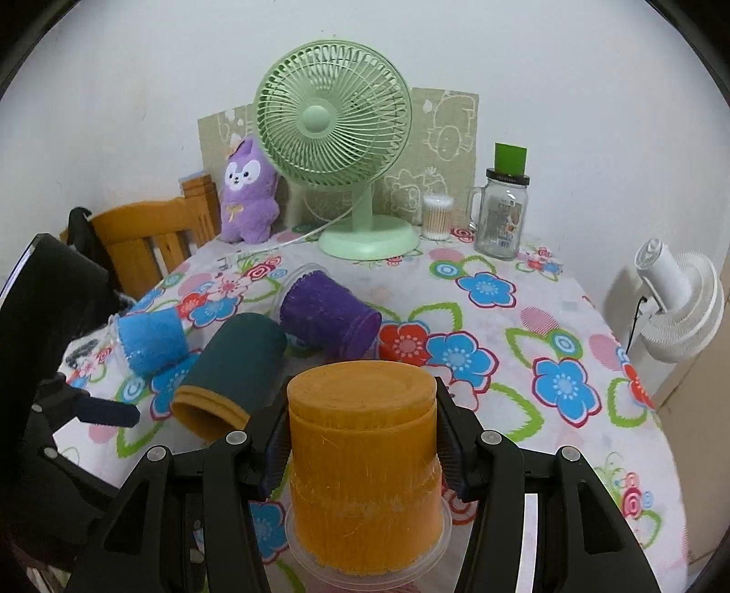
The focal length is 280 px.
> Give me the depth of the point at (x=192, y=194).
About 514 millimetres from the camera.
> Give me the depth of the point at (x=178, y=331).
About 239 millimetres from the camera.
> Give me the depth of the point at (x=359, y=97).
About 249 millimetres from the camera.
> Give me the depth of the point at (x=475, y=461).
About 68 millimetres from the camera.
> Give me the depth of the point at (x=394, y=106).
About 260 millimetres from the camera.
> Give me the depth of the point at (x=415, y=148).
About 462 millimetres from the camera.
